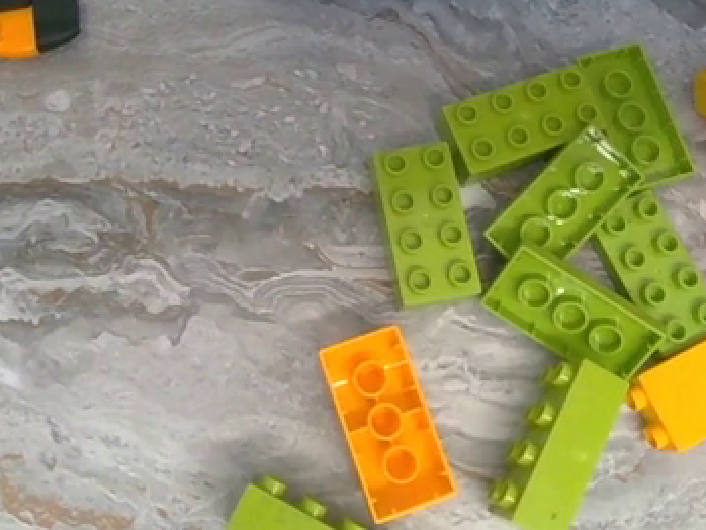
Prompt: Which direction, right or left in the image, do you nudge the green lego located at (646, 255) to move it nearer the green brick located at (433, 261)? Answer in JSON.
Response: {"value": "left"}

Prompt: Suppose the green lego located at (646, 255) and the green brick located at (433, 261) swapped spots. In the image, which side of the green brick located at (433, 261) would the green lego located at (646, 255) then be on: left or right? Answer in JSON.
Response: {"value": "left"}

